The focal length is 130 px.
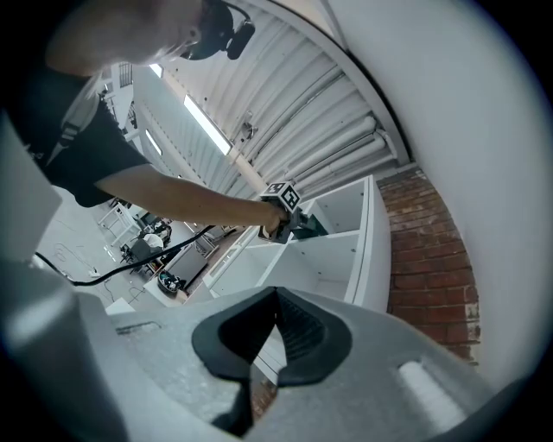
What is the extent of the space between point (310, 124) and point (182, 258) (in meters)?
3.34

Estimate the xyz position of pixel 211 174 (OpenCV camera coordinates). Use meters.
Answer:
(-1.643, -1.097, 2.992)

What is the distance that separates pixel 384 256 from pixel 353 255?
0.331 ft

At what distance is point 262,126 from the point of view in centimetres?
156.8

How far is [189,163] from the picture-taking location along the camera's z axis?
323.4 centimetres

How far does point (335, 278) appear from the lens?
0.47 metres

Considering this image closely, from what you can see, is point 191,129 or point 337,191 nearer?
point 337,191

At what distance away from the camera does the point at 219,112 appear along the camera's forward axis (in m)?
1.68

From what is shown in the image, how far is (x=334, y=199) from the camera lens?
0.60 m

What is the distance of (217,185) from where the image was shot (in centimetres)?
314.4

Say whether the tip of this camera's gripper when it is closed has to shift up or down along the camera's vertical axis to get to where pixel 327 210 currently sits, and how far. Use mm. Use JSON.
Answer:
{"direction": "up", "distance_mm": 96}

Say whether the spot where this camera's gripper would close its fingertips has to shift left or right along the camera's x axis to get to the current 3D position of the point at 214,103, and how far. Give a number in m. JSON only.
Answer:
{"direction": "left", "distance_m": 0.990}

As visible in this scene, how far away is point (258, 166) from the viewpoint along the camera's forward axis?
208.2cm

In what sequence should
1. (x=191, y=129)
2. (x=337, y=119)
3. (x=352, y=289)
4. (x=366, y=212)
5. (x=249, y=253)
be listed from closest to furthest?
1. (x=352, y=289)
2. (x=366, y=212)
3. (x=249, y=253)
4. (x=337, y=119)
5. (x=191, y=129)

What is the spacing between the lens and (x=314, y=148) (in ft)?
4.76

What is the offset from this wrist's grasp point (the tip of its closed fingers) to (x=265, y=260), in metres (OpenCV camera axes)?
(-0.059, 0.195, 0.644)

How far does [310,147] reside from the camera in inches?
57.68

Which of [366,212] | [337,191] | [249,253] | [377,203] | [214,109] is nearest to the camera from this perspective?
[366,212]

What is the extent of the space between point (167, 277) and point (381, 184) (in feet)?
8.99

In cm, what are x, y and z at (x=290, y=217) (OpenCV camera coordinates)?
(3.3, -0.3, 30.8)

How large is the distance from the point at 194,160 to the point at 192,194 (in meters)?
3.73

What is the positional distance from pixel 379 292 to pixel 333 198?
454mm

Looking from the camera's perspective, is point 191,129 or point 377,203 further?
point 191,129

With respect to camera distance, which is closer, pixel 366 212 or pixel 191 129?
pixel 366 212

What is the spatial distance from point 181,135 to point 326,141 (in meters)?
3.51

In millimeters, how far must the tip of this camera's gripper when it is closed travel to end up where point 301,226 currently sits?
259

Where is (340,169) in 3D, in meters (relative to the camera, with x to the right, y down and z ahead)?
(0.583, -0.445, 1.080)
